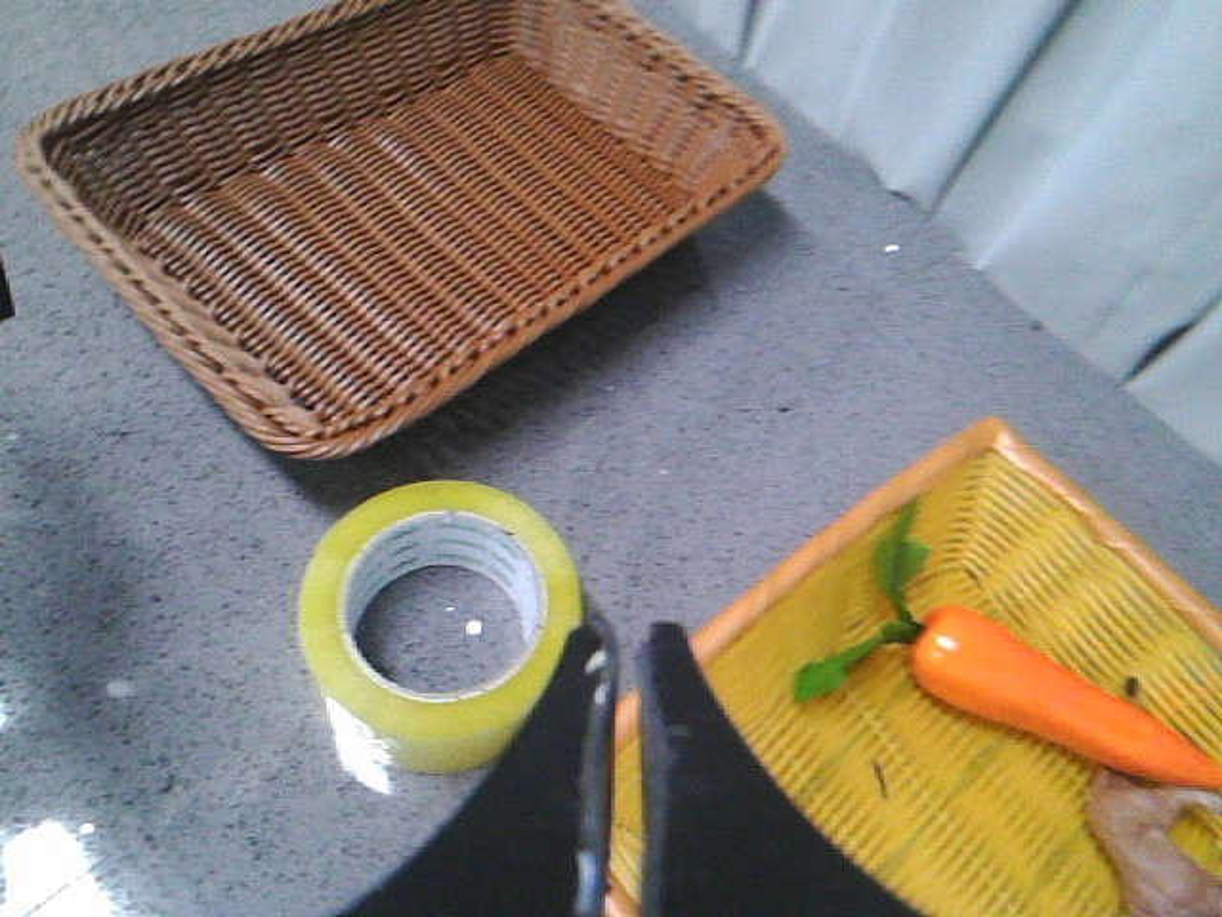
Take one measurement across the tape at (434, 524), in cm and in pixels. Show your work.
Physical size ≈ 11.1 cm
Edge pixels: (357, 730), (509, 496)
Apparent size = √((509 - 357)² + (730 - 496)²) = 279 px
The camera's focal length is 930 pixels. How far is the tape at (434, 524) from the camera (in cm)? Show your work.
Depth = focal length · physical size / apparent size = 930 · 11.1 / 279 = 37.0 cm
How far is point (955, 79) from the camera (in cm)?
55.1
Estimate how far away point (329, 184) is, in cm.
52.6
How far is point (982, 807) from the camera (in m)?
0.404
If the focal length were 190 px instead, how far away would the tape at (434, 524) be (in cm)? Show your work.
Depth = focal length · physical size / apparent size = 190 · 11.1 / 279 = 7.6 cm
